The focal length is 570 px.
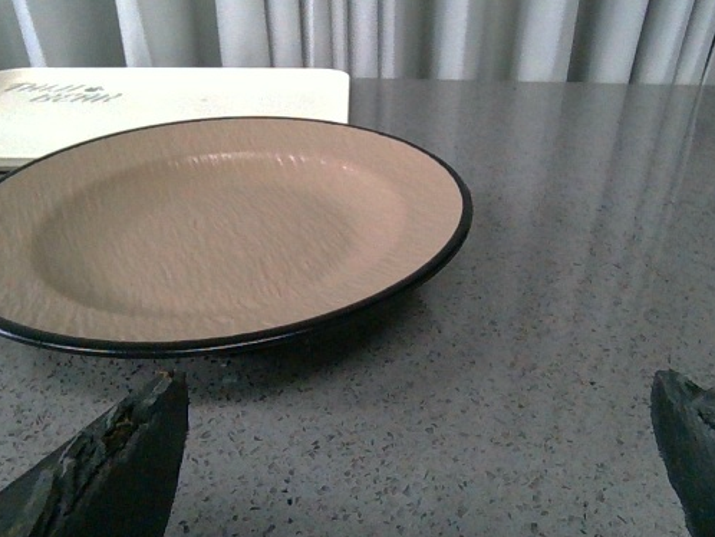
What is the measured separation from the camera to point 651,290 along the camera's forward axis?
0.289 m

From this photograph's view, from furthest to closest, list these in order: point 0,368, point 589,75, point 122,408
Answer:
point 589,75 > point 0,368 > point 122,408

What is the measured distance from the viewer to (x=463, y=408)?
216 millimetres

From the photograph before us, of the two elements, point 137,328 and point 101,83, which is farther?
point 101,83

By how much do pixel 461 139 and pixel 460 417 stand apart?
1.077 feet

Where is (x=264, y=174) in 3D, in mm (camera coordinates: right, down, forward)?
(-54, -55, 334)

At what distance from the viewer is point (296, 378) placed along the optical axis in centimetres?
22.9

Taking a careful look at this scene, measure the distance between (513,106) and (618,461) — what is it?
462 millimetres

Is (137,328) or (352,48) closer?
(137,328)

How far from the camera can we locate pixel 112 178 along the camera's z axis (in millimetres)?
303

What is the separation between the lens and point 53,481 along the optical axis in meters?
0.071

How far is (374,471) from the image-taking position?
191 mm

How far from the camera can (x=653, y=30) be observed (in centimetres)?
65.1

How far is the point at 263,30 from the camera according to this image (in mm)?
646

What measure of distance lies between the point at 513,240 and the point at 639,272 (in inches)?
2.73

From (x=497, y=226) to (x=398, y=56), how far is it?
38.3 centimetres

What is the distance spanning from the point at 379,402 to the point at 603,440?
81mm

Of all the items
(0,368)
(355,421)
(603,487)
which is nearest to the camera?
(603,487)

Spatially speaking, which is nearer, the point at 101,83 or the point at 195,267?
the point at 195,267

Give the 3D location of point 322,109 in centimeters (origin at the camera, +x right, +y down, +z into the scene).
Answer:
(-3.3, -14.9, 53.5)

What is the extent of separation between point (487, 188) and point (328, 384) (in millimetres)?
223

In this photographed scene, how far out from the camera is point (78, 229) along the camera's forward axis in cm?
26.8

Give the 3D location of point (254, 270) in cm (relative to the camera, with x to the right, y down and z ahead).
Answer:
(-4.7, 0.1, 26.5)
